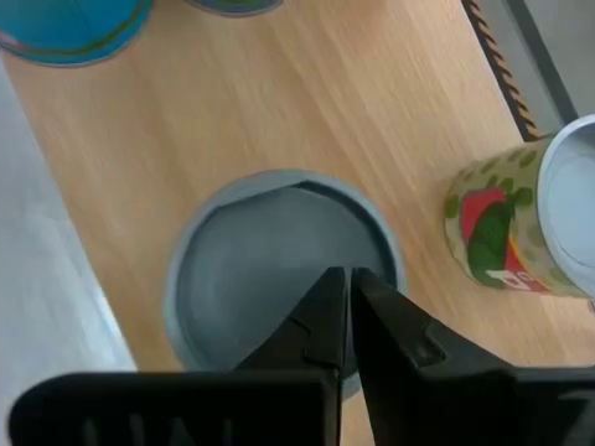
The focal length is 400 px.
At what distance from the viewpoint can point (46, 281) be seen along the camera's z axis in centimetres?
28.4

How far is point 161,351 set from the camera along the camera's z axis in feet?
0.512

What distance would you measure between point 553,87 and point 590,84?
165 millimetres

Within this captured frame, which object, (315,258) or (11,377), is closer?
(315,258)

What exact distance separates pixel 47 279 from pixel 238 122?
0.204m

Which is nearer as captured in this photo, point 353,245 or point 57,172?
point 353,245

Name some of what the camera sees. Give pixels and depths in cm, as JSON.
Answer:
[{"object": "green-labelled can", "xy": [560, 223], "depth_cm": 13.1}]

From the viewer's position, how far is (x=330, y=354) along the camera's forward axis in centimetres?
6.3

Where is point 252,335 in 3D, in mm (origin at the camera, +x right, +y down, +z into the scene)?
(-12, 30, 110)

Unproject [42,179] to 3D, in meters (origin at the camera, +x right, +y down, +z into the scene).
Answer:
(-0.178, -0.031, 0.290)

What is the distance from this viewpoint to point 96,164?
0.159 m

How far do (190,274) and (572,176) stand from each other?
12.9 cm

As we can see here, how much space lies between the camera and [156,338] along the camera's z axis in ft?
0.513

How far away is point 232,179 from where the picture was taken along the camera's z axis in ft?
0.546

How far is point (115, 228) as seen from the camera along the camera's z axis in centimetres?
15.8

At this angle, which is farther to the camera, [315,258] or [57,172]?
[57,172]

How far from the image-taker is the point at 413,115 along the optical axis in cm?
18.2

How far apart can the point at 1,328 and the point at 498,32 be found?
1.576 metres
